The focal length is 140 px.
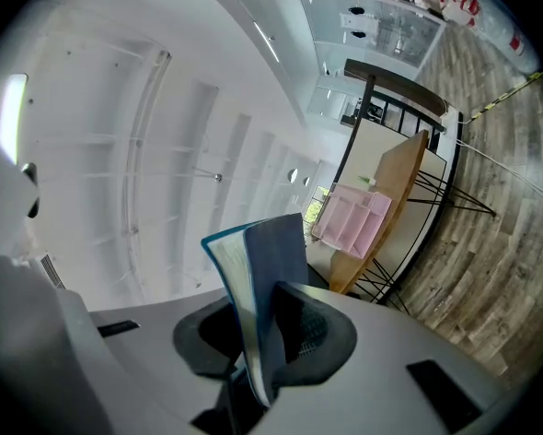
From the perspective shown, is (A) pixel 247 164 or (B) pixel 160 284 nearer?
(B) pixel 160 284

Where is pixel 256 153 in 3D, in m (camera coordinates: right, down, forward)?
(-0.471, -1.999, 4.079)

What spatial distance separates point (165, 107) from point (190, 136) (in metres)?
0.713

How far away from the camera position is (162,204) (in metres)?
2.223

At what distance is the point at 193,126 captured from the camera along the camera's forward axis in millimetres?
2057

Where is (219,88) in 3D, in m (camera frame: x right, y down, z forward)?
(-0.969, -2.423, 1.923)

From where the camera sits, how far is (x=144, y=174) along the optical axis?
1.654 m

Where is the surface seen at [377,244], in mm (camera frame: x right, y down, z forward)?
(475, 124, 531)

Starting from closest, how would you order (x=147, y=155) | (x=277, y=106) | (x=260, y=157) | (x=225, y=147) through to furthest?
(x=147, y=155) < (x=277, y=106) < (x=225, y=147) < (x=260, y=157)

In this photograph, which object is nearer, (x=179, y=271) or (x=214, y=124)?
(x=214, y=124)

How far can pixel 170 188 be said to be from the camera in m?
2.265

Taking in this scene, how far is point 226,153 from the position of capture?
3.192 metres

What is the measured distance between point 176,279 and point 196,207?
7.220 ft

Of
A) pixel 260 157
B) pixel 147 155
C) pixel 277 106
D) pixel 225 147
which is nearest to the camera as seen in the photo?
pixel 147 155

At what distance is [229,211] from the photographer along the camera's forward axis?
4228 millimetres

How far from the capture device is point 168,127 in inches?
65.31

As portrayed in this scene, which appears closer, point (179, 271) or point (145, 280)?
point (145, 280)

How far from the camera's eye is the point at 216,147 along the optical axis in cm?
278.2

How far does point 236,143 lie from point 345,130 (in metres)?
2.771

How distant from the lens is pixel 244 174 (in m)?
4.091

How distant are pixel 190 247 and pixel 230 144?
2862mm

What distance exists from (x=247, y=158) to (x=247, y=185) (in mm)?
921

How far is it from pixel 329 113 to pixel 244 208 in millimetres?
3972
